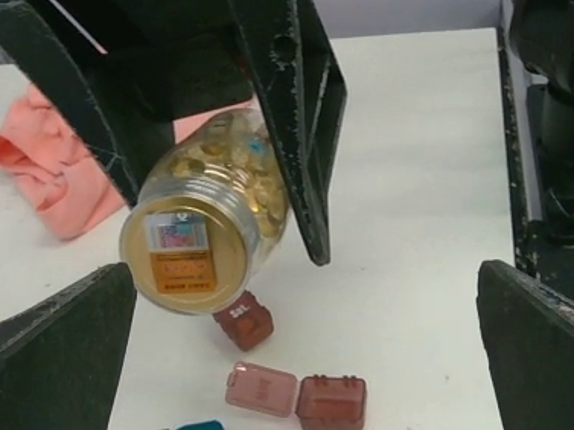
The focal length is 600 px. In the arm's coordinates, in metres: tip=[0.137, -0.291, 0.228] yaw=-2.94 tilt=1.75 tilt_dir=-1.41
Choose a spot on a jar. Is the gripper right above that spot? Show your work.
Jar: pixel (206, 221)
Where the gripper would land: below the image
Gap right in the image ≈ -0.027 m
Gap up in the image ≈ 0.021 m
Image right, in the arm's axes = (cos(yaw), sin(yaw)) = (cos(-2.94), sin(-2.94)) = (-0.980, -0.200)
Image up, in the arm's axes = (-sin(yaw), cos(yaw)) = (0.200, -0.980)
Move = gap right × image right + gap up × image up = -0.027 × (-0.980, -0.200) + 0.021 × (0.200, -0.980) = (0.031, -0.015) m
Target = tip + move = (0.137, -0.291) + (0.031, -0.015) = (0.168, -0.306) m
Distance to move = √(0.031² + (-0.015)²) = 0.034 m
Lined up (within 0.02 m)? 0.034 ≥ 0.02, so no
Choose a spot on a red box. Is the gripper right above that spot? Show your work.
Red box: pixel (331, 404)
Where the gripper would land: below the image
Gap right in the image ≈ -0.027 m
Gap up in the image ≈ 0.079 m
Image right, in the arm's axes = (cos(yaw), sin(yaw)) = (cos(-2.94), sin(-2.94)) = (-0.980, -0.200)
Image up, in the arm's axes = (-sin(yaw), cos(yaw)) = (0.200, -0.980)
Move = gap right × image right + gap up × image up = -0.027 × (-0.980, -0.200) + 0.079 × (0.200, -0.980) = (0.042, -0.072) m
Target = tip + move = (0.137, -0.291) + (0.042, -0.072) = (0.179, -0.363) m
Distance to move = √(0.042² + (-0.072)²) = 0.083 m
Lined up (within 0.02 m)? 0.083 ≥ 0.02, so no
